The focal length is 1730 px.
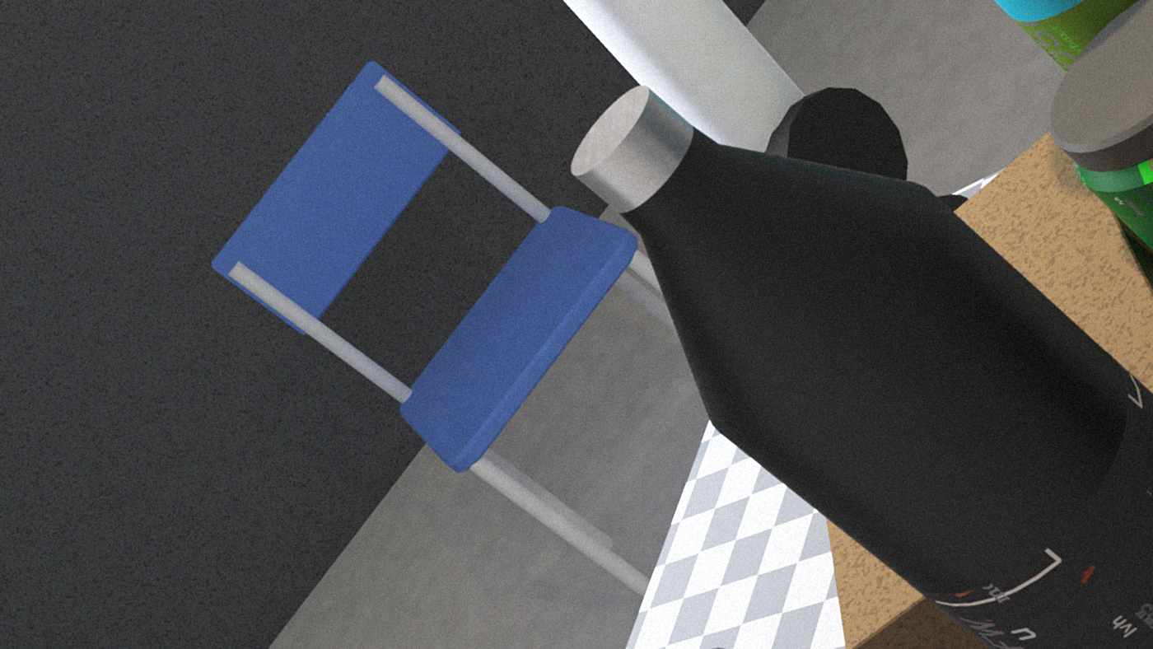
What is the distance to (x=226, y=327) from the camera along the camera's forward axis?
396.6cm

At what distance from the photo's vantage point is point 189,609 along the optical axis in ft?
13.29

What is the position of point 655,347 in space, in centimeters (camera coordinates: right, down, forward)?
(15.6, 4.6, 342.7)

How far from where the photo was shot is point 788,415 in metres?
0.45

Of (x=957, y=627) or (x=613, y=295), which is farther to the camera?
(x=613, y=295)

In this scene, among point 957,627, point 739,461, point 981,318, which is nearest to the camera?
point 981,318

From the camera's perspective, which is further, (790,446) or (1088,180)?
(1088,180)

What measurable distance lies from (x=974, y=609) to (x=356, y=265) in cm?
239.4

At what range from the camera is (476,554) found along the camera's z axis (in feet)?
11.43

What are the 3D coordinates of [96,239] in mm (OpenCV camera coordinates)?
(-1066, -189, 3849)

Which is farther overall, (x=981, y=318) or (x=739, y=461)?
(x=739, y=461)

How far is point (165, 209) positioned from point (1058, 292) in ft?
11.21

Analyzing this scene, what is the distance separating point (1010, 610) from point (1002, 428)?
0.198 ft

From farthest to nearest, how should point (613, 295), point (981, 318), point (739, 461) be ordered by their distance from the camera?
point (613, 295), point (739, 461), point (981, 318)

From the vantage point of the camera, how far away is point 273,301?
2.78m

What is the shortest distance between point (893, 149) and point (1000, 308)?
0.41 m

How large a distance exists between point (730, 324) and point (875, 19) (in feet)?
10.69

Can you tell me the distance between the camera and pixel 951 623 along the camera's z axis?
61.1 cm

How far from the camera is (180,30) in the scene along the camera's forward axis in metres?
3.83

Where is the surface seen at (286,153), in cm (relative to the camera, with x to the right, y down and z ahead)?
(-66.0, -38.9, 394.0)

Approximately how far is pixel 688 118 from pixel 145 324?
324.0cm

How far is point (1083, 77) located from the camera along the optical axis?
629 mm

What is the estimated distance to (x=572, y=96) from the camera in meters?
4.12
